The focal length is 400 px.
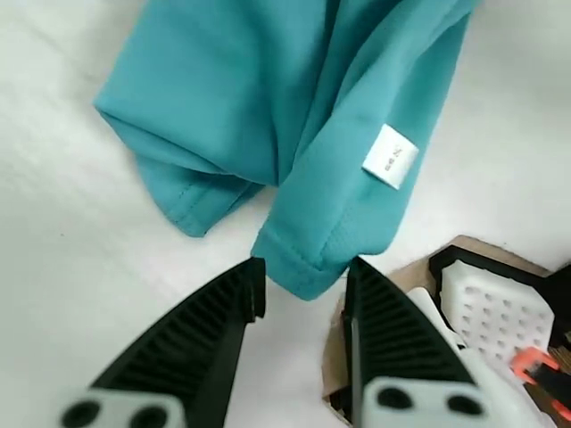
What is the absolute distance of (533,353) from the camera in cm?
21.1

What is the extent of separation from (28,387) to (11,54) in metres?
0.184

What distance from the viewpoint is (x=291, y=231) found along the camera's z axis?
0.454ft

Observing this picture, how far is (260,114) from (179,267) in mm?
86

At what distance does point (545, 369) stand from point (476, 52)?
166 millimetres

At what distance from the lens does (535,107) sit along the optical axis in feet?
0.552

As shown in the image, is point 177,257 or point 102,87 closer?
point 102,87

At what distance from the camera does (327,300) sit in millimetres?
210

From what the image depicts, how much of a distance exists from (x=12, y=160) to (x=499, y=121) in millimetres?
208

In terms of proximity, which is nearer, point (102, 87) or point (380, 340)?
point (380, 340)

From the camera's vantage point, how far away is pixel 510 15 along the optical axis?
153 mm

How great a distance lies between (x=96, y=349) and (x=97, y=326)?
0.017m

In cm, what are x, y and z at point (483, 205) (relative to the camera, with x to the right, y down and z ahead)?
(9.2, -0.4, 18.7)

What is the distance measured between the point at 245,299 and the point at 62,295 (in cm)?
13.2

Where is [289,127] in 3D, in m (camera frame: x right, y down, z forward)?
(0.002, -0.035, 0.164)

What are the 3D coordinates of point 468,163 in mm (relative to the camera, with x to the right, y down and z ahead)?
(81, -22, 178)

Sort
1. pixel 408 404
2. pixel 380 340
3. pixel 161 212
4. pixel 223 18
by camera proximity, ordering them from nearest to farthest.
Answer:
pixel 408 404 < pixel 380 340 < pixel 223 18 < pixel 161 212

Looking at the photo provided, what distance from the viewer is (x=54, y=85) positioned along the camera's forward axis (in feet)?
0.526

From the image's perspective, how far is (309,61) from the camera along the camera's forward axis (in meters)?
0.154

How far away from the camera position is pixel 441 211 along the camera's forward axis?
0.616ft

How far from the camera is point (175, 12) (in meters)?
0.148

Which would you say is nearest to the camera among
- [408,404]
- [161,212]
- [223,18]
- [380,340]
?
[408,404]

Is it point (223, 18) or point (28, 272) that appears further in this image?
point (28, 272)
